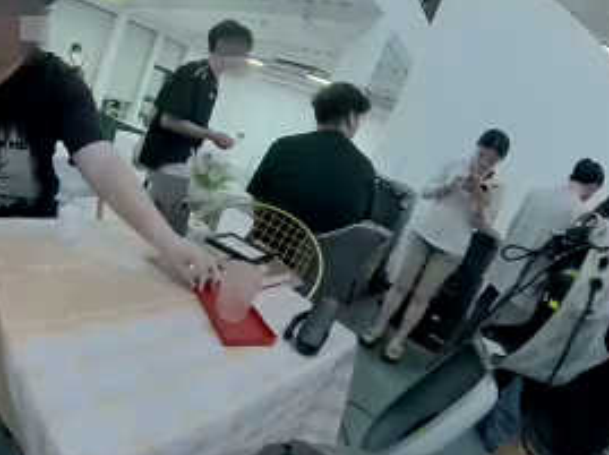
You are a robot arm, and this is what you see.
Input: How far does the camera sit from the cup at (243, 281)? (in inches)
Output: 23.9 inches.
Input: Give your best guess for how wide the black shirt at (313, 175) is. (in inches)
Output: 18.2 inches.
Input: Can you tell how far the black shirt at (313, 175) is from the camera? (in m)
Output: 1.294 meters.
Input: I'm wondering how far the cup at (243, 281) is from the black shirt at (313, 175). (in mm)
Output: 824 millimeters.
